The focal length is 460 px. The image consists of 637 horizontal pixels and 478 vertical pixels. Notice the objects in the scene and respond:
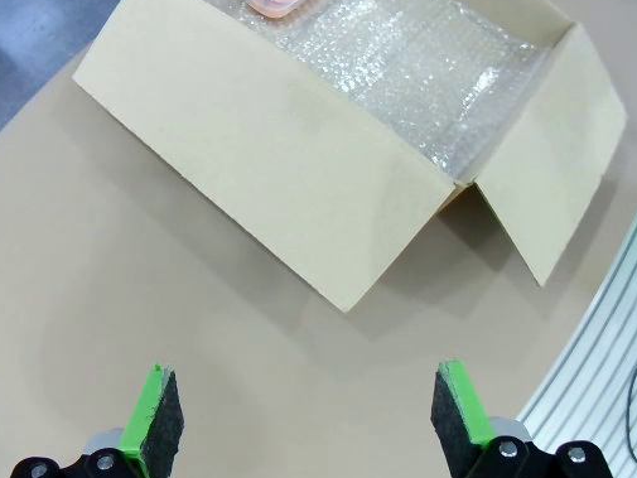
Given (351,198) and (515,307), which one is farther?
(515,307)

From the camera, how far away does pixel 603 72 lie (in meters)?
0.39

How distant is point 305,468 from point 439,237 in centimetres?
24.3

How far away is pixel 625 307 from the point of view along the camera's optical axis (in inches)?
22.41

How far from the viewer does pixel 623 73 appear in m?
0.49

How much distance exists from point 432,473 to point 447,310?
152mm

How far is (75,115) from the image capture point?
42.2 cm

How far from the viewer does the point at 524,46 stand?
0.45 metres

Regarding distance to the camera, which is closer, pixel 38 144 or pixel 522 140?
pixel 522 140

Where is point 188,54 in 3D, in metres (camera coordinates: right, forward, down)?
(-0.107, 0.353, -0.156)

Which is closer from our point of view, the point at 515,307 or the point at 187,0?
the point at 187,0

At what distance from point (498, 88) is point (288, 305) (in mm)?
306

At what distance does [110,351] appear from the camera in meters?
0.37

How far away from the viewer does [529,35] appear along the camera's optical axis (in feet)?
1.45

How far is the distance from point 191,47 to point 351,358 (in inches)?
11.86

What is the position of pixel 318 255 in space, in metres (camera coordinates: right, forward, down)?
(0.000, 0.350, 0.013)

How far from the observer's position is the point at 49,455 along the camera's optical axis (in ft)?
1.13

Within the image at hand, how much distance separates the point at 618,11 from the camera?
0.53 m

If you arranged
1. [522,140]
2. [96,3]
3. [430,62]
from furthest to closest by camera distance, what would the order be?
[96,3], [430,62], [522,140]

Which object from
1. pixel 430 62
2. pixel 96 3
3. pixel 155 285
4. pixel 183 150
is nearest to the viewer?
pixel 183 150

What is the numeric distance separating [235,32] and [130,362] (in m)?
0.30

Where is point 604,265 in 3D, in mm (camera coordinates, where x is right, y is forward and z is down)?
(312, 431, 27)

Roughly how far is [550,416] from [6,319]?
65.4 centimetres
